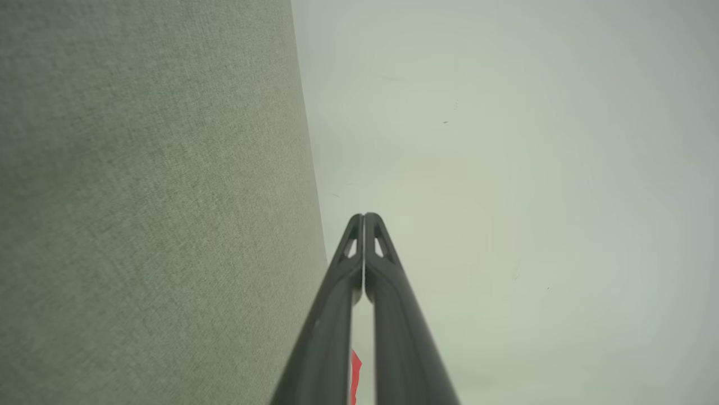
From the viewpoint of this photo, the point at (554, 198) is 16.3 in away.
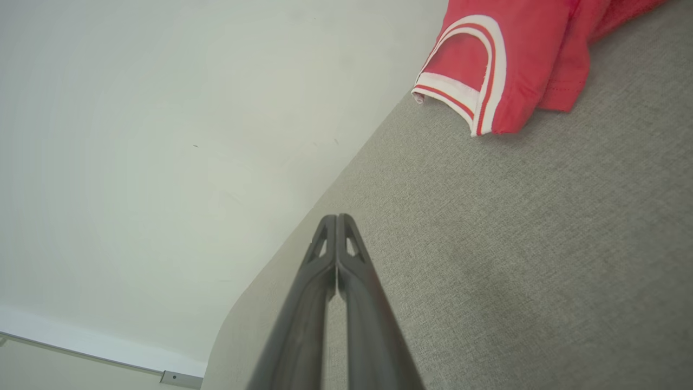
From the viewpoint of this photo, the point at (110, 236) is 25.5 in away.
